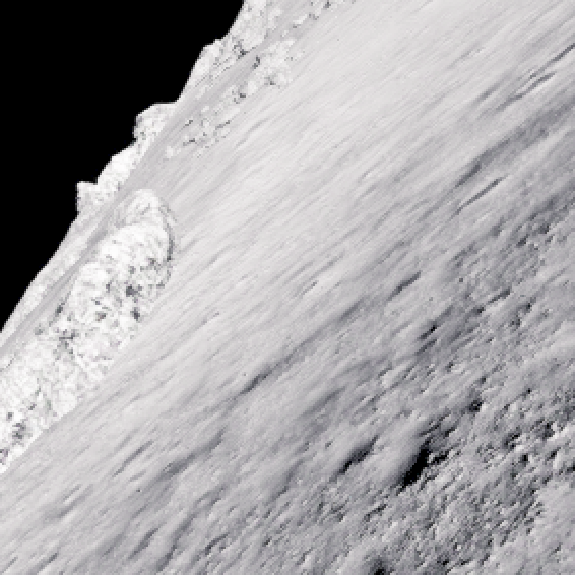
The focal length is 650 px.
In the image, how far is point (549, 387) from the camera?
6370 millimetres

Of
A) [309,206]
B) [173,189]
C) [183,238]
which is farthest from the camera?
[173,189]

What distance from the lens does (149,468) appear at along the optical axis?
12.1 meters

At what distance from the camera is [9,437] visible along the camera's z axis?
19.0 meters

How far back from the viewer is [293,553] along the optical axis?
22.1ft

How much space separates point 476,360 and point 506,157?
6345 mm

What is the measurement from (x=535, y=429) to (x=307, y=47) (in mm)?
30650

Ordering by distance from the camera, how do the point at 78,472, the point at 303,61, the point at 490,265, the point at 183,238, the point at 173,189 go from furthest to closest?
the point at 303,61 → the point at 173,189 → the point at 183,238 → the point at 78,472 → the point at 490,265

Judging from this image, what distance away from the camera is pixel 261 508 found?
317 inches

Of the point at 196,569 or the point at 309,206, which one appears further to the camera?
the point at 309,206

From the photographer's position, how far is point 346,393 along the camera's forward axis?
360 inches

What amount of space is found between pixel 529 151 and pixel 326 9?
28161mm

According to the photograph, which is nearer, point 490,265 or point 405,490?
point 405,490

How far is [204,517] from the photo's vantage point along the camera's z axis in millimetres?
8918

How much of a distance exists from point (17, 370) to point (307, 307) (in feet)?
36.4

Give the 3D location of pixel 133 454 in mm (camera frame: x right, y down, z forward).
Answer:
(-3338, 3590, 13315)

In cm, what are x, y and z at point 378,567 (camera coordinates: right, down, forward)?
(79, 250, 570)

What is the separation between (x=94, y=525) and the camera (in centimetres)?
1167

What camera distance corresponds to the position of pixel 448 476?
6.19 m

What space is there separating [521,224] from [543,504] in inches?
221

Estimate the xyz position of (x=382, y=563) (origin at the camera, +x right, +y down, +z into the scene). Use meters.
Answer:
(0.83, 2.47, 5.71)

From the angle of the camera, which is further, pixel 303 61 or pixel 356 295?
pixel 303 61

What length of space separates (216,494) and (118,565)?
2.12 metres
